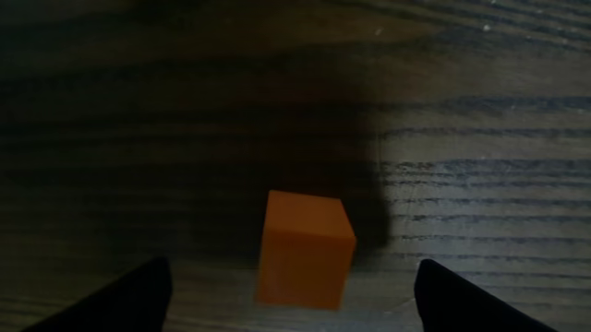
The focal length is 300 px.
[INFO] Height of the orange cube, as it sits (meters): 0.026
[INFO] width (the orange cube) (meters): 0.025
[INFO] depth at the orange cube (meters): 0.083
